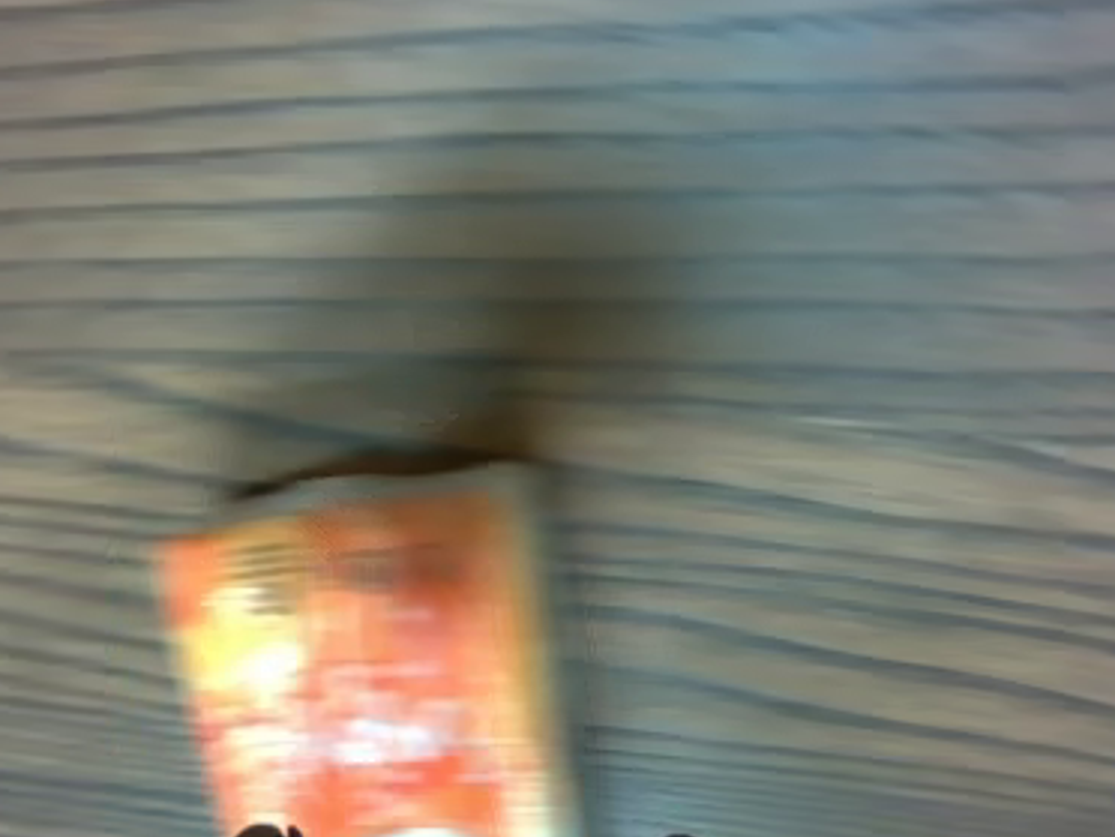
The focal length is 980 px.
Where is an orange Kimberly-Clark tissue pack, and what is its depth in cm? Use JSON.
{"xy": [352, 598], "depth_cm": 12.6}
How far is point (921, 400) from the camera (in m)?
0.139
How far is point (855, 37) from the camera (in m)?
0.130
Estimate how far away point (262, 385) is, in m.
0.149
